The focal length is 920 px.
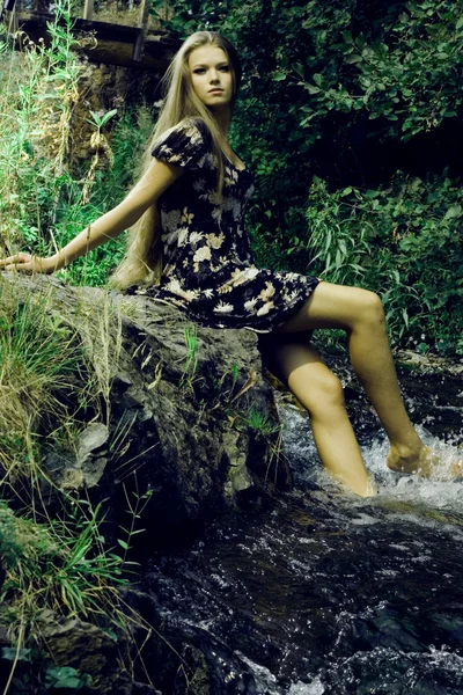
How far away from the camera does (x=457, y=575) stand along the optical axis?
2.79m

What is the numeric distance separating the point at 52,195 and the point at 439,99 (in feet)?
9.50

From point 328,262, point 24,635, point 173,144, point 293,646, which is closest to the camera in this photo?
point 24,635

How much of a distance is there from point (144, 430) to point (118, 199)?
4684mm

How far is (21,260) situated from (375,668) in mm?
1616

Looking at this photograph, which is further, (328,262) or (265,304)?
(328,262)

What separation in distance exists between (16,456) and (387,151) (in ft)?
18.6

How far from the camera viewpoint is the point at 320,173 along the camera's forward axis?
7.48 meters

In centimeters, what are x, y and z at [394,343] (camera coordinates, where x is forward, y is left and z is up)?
(636, -113, 3)

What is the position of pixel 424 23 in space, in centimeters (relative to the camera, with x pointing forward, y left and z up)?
(629, -132, 222)

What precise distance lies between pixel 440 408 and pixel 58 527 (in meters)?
3.30

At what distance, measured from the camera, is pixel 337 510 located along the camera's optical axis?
3311 mm

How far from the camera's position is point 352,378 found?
18.0 feet

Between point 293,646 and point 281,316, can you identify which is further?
point 281,316

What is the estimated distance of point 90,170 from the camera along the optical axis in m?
3.70

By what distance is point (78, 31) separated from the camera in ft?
29.0

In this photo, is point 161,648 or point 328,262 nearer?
point 161,648

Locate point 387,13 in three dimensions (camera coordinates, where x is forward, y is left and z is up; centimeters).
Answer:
(676, -115, 247)

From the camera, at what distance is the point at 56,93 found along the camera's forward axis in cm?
446

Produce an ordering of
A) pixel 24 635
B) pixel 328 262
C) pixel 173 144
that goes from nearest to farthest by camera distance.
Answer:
pixel 24 635 → pixel 173 144 → pixel 328 262

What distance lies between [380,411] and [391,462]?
264 millimetres

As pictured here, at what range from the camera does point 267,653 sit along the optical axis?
2.27 m

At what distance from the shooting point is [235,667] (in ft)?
7.14
